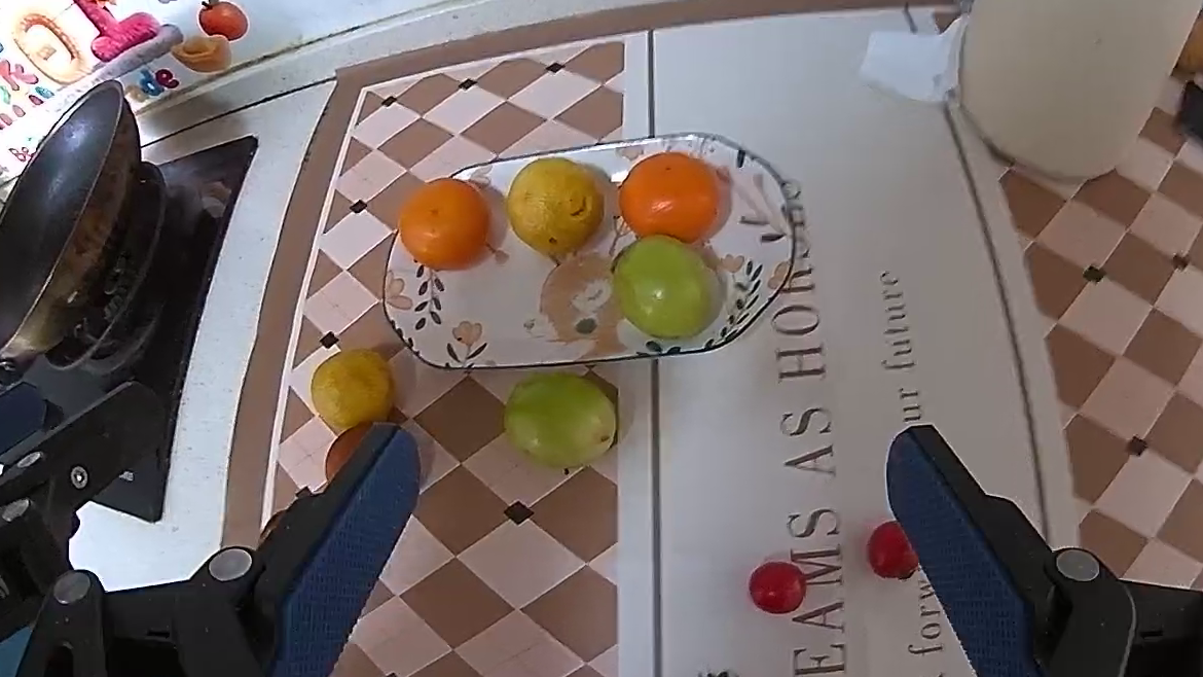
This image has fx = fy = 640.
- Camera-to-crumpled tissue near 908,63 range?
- I'd estimate 17.9 in.
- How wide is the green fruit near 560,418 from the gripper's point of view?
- The green fruit near 560,418: about 2.5 in.
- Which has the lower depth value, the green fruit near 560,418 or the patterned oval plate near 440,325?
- It's the green fruit.
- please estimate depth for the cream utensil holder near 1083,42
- Roughly 11.7 in.
